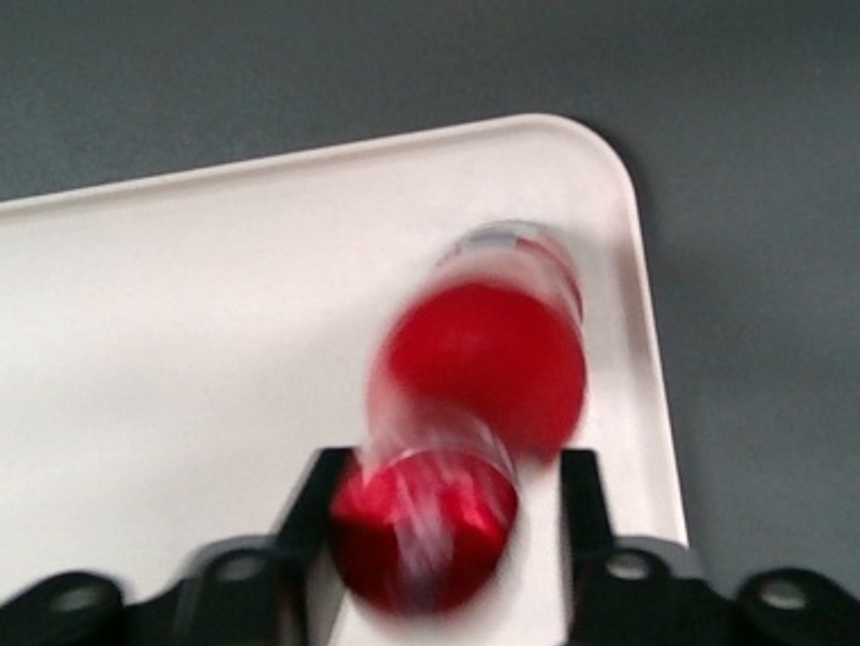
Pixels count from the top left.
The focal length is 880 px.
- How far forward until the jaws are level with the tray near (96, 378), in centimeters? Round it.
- 16 centimeters
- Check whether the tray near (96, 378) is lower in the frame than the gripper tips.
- No
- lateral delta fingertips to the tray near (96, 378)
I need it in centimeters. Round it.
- Left 14 centimeters
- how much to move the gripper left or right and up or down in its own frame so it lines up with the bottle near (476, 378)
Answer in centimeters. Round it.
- Right 1 centimeter, then up 2 centimeters
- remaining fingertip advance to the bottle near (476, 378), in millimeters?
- 5 millimeters
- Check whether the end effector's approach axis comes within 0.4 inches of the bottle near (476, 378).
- No
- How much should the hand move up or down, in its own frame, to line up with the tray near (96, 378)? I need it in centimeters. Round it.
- Down 3 centimeters
